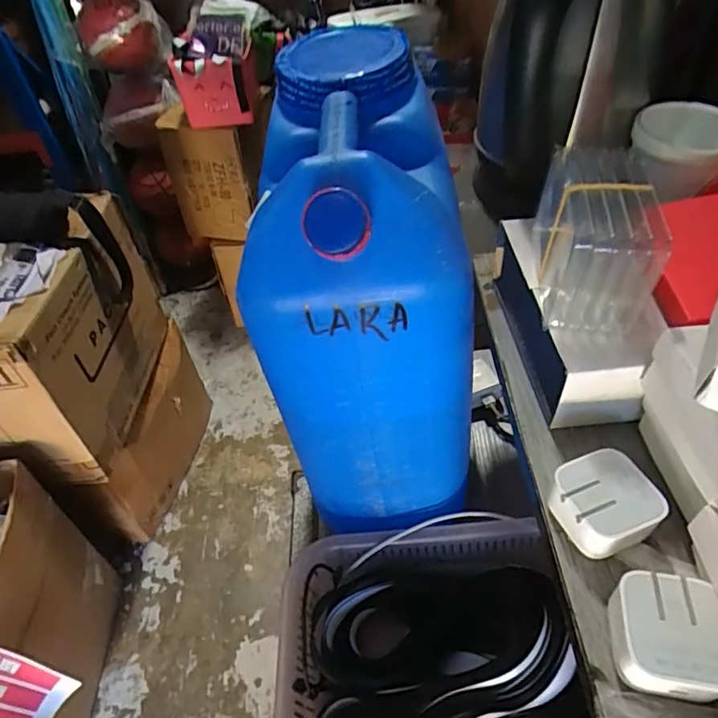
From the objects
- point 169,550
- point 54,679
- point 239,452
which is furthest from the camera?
point 239,452

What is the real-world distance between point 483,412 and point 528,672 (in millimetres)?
317

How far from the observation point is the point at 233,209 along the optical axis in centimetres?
178.1

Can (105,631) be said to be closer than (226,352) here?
Yes

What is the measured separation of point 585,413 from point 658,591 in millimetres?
112

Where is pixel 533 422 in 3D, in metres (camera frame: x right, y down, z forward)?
(0.112, 0.041, 0.348)

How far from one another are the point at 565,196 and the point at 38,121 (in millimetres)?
2616

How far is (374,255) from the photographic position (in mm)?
336

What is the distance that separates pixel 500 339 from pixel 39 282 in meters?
0.977

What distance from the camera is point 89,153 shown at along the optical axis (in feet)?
7.507

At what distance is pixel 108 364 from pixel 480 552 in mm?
975

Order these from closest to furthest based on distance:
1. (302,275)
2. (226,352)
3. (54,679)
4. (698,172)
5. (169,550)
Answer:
1. (302,275)
2. (698,172)
3. (54,679)
4. (169,550)
5. (226,352)

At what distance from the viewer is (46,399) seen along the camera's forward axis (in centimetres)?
100.7

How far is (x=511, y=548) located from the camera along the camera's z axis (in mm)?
525

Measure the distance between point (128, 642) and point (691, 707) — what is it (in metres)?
1.396

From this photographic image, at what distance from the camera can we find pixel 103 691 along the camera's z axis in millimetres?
1233

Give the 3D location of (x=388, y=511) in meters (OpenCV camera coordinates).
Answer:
(0.029, 0.151, 0.541)

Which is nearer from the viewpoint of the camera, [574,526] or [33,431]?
[574,526]

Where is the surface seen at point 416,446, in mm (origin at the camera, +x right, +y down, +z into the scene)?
(49, 74, 461)

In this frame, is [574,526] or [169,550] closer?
[574,526]

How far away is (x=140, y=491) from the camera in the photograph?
4.621ft

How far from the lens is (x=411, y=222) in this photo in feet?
1.086

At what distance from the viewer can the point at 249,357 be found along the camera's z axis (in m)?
1.978
